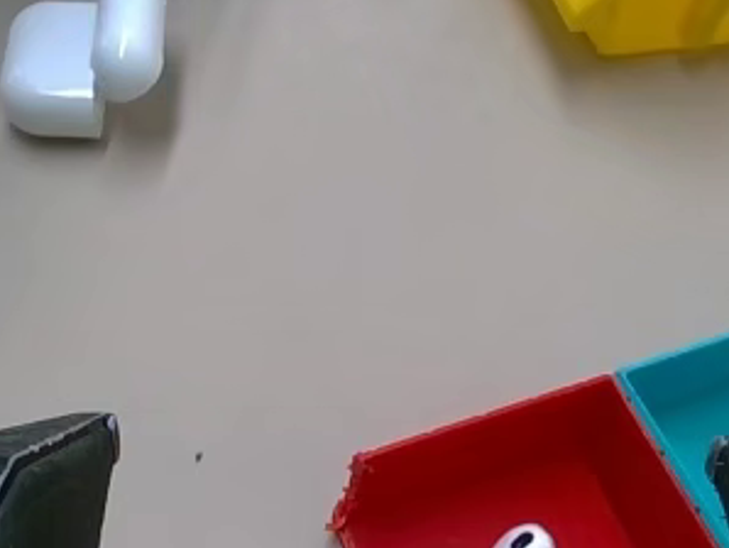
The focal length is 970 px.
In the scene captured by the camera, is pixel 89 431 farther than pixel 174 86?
No

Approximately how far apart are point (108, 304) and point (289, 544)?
8.2cm

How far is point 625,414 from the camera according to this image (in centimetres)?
22.4

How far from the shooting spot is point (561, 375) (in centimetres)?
26.1

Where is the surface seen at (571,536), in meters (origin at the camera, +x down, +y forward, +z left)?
(0.063, 0.228, -0.050)

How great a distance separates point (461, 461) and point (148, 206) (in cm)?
11.8

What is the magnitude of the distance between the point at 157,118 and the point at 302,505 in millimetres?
136

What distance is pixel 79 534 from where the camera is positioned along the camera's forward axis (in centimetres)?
8.8

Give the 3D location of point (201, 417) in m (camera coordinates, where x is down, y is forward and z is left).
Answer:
(0.036, 0.238, 0.040)

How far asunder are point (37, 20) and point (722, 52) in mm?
235

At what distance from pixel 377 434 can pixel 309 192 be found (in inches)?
3.29

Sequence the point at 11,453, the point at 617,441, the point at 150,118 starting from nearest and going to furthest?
the point at 11,453 → the point at 617,441 → the point at 150,118

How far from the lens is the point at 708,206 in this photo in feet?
1.011

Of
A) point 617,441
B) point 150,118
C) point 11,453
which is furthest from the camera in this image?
point 150,118

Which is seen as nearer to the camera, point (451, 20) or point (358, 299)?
point (358, 299)

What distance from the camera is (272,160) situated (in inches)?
11.71

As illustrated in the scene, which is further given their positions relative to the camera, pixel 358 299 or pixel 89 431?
pixel 358 299

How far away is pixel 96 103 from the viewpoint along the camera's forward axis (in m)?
0.284

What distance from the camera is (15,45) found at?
289 mm

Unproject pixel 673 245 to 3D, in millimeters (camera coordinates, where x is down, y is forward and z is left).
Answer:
(-8, 295, -93)

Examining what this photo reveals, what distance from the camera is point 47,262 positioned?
261 millimetres

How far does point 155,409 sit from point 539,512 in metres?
0.098

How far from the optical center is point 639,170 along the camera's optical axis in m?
0.315
